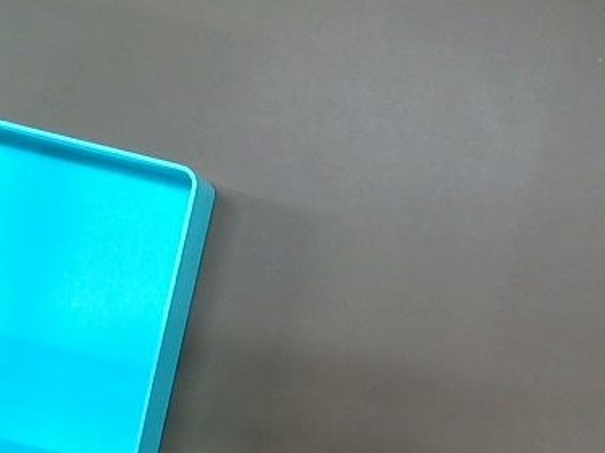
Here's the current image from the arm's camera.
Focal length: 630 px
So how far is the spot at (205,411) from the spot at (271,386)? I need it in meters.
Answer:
about 0.072 meters
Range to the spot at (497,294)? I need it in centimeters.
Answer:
about 58.5 centimeters
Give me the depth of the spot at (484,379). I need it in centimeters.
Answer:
about 59.0 centimeters
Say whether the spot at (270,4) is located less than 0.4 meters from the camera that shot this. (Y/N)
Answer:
N
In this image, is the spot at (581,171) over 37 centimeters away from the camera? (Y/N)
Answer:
Y
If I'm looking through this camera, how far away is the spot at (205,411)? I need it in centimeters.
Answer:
about 62.4 centimeters
